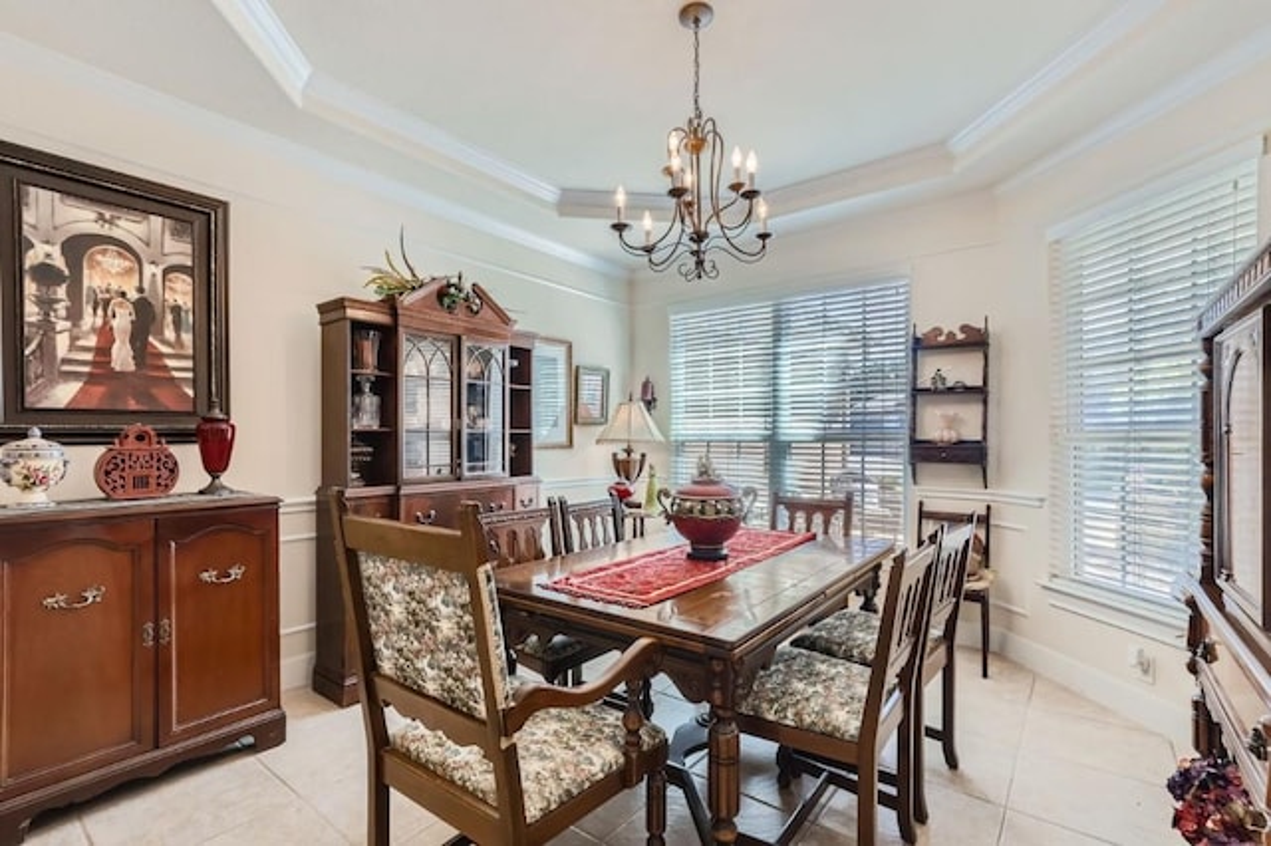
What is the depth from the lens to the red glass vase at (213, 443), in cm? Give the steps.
Edge pixels: (215, 402), (215, 494)
Actual size parallel to the image plane ≈ 38.5 cm
Apparent size = 494 - 402 = 92 px
Focal length ≈ 620 px
Depth = focal length · actual size / apparent size = 620 · 38.5 / 92 = 259.5 cm
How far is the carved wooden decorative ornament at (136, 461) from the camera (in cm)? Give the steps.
Edge pixels: (94, 466), (179, 466)
Actual size parallel to the image plane ≈ 32.8 cm
Apparent size = 179 - 94 = 85 px
Depth = focal length · actual size / apparent size = 620 · 32.8 / 85 = 239.2 cm
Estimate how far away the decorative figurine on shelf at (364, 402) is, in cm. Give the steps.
Edge pixels: (366, 375), (366, 429)
Actual size parallel to the image plane ≈ 28.2 cm
Apparent size = 429 - 375 = 54 px
Depth = focal length · actual size / apparent size = 620 · 28.2 / 54 = 323.8 cm
